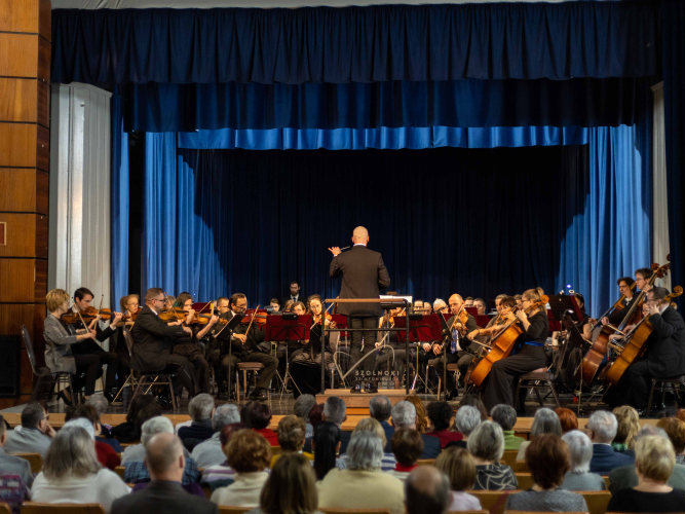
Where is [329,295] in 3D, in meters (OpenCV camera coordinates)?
(-0.28, 0.82, 16.64)

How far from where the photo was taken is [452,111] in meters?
10.5

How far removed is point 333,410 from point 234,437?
170 centimetres

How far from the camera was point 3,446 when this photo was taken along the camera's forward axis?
456 cm

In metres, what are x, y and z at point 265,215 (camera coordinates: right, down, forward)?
(-1.66, -0.89, 16.85)

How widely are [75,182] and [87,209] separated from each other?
1.41 ft

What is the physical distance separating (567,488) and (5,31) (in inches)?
300

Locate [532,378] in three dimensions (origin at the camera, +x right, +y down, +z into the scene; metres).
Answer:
(1.87, 1.20, 7.72)

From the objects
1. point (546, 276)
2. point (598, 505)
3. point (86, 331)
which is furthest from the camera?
point (546, 276)

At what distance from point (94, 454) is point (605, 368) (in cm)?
589

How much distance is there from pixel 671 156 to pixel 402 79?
10.3 feet

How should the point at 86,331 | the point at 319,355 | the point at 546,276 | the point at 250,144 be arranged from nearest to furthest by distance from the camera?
1. the point at 86,331
2. the point at 319,355
3. the point at 250,144
4. the point at 546,276

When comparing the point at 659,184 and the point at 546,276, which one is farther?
the point at 546,276

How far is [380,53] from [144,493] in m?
7.28

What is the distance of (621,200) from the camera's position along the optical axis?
11.7 meters

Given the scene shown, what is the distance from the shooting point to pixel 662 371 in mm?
7291

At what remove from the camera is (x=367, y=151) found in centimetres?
1675

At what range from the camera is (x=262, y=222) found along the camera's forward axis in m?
16.8

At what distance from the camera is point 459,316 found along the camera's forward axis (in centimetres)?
916

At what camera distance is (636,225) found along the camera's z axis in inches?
439

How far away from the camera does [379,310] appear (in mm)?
7659

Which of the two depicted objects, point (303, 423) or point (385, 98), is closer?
point (303, 423)

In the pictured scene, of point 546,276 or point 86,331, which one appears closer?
point 86,331
